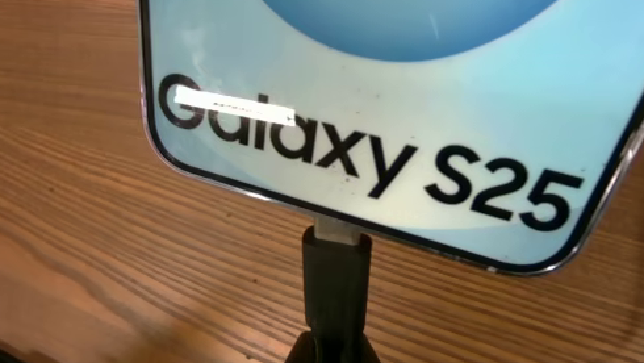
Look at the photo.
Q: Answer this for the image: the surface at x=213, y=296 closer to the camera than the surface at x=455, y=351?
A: No
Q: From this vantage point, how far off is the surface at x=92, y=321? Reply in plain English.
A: The depth is 15.4 inches.
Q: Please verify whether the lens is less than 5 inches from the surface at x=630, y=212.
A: No
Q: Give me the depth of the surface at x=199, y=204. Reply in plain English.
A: About 13.4 inches.
